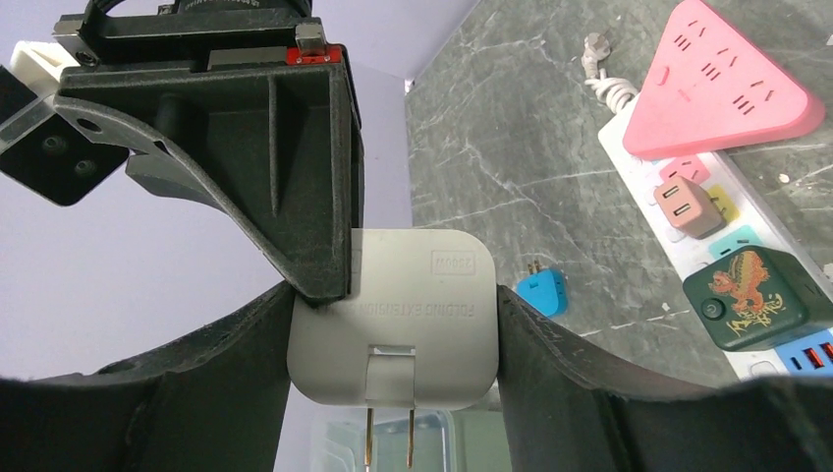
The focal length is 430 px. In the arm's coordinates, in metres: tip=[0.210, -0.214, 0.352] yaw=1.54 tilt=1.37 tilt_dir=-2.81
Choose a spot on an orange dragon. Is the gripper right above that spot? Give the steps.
Orange dragon: at (736, 284)
Going straight down, the gripper lands at: (750, 321)
Error right in the picture: about -0.004 m
Error up in the picture: about 0.024 m
Picture right, in the arm's axes = (cos(yaw), sin(yaw)) = (cos(1.54), sin(1.54)) = (0.031, 1.000)
Picture up, in the arm's axes = (-sin(yaw), cos(yaw)) = (-1.000, 0.031)
Move = error right * picture right + error up * picture up = -0.004 * (0.031, 1.000) + 0.024 * (-1.000, 0.031) = (-0.024, -0.003) m
Target = tip + move = (0.210, -0.214) + (-0.024, -0.003) = (0.186, -0.217) m
Distance to move = sqrt((-0.024)^2 + (-0.003)^2) = 0.024 m
Lined up (within 0.02 m)? 0.024 >= 0.02, so no
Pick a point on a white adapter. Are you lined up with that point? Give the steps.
White adapter: at (394, 348)
Going straight down, the gripper lands at: (750, 321)
Error right in the picture: about 0.013 m, ignoring height (the point only appears left of the landing spot because of the viewpoint)
Error up in the picture: about -0.021 m
Picture right, in the arm's axes = (cos(yaw), sin(yaw)) = (cos(1.54), sin(1.54)) = (0.031, 1.000)
Picture up, in the arm's axes = (-sin(yaw), cos(yaw)) = (-1.000, 0.031)
Move = error right * picture right + error up * picture up = 0.013 * (0.031, 1.000) + (-0.021) * (-1.000, 0.031) = (0.021, 0.012) m
Target = tip + move = (0.210, -0.214) + (0.021, 0.012) = (0.231, -0.202) m
Distance to move = sqrt(0.021^2 + 0.012^2) = 0.024 m
Lined up (within 0.02 m)? 0.024 >= 0.02, so no
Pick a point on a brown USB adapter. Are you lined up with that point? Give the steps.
Brown USB adapter: at (693, 213)
Going straight down, the gripper lands at: (750, 321)
Error right in the picture: about -0.029 m
Error up in the picture: about 0.083 m
Picture right, in the arm's axes = (cos(yaw), sin(yaw)) = (cos(1.54), sin(1.54)) = (0.031, 1.000)
Picture up, in the arm's axes = (-sin(yaw), cos(yaw)) = (-1.000, 0.031)
Move = error right * picture right + error up * picture up = -0.029 * (0.031, 1.000) + 0.083 * (-1.000, 0.031) = (-0.084, -0.026) m
Target = tip + move = (0.210, -0.214) + (-0.084, -0.026) = (0.126, -0.240) m
Distance to move = sqrt((-0.084)^2 + (-0.026)^2) = 0.088 m
Lined up (within 0.02 m)? 0.088 >= 0.02, so no
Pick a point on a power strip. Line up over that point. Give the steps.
Power strip: at (753, 223)
Going straight down, the gripper lands at: (750, 321)
Error right in the picture: about -0.009 m
Error up in the picture: about 0.078 m
Picture right, in the arm's axes = (cos(yaw), sin(yaw)) = (cos(1.54), sin(1.54)) = (0.031, 1.000)
Picture up, in the arm's axes = (-sin(yaw), cos(yaw)) = (-1.000, 0.031)
Move = error right * picture right + error up * picture up = -0.009 * (0.031, 1.000) + 0.078 * (-1.000, 0.031) = (-0.078, -0.007) m
Target = tip + move = (0.210, -0.214) + (-0.078, -0.007) = (0.132, -0.221) m
Distance to move = sqrt((-0.078)^2 + (-0.007)^2) = 0.078 m
Lined up to begin with (within 0.02 m)? 0.078 >= 0.02, so no
